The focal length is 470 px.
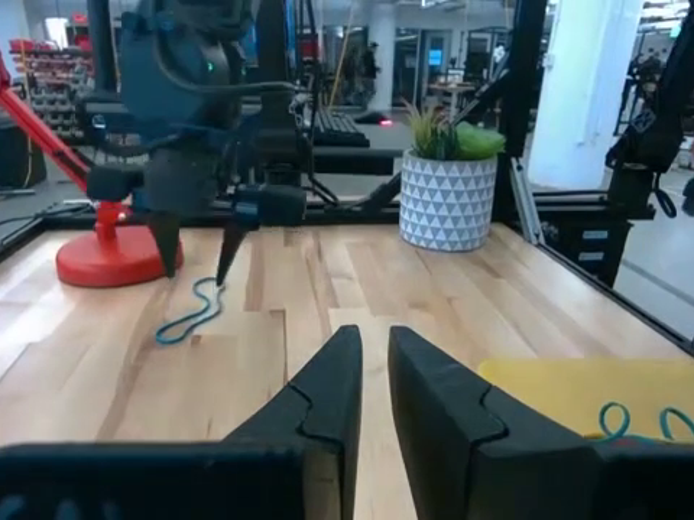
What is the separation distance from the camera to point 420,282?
432 millimetres

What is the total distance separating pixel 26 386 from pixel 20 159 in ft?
11.736

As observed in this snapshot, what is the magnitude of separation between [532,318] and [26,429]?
1.187 feet

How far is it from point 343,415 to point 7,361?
0.341 m

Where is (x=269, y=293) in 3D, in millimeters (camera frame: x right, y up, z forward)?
(-67, -29, 403)

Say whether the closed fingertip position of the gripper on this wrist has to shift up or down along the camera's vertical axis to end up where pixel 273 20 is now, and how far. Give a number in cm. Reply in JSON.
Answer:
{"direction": "up", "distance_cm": 32.9}

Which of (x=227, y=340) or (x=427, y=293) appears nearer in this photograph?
(x=227, y=340)

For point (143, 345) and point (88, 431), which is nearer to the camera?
point (88, 431)

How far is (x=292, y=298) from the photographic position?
39.9cm

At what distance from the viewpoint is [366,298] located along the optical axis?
0.405m

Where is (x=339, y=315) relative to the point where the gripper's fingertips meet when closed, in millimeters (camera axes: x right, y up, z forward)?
(-14, -24, 268)

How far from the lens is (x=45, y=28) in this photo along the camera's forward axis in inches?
92.18

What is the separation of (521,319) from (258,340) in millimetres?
212

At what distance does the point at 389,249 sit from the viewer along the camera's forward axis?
0.496 m

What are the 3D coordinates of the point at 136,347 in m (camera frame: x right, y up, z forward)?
(-0.151, -0.063, 0.330)

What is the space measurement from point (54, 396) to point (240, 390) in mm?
115

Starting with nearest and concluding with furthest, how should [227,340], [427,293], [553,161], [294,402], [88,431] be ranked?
[294,402]
[88,431]
[227,340]
[427,293]
[553,161]

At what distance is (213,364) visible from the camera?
31.8 cm

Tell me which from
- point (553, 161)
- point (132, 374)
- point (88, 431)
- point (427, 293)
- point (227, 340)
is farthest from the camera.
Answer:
point (553, 161)

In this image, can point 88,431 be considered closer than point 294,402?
No

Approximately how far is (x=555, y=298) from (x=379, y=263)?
16.2cm

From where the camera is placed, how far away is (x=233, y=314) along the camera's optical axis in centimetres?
37.3

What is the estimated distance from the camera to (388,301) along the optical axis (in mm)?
401

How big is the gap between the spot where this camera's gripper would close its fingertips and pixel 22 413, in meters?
0.267

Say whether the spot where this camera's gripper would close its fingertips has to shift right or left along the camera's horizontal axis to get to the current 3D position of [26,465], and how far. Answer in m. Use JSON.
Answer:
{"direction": "left", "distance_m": 0.031}

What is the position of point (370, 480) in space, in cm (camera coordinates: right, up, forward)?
(1.2, -11.5, 24.3)

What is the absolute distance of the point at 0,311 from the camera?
1.197 feet
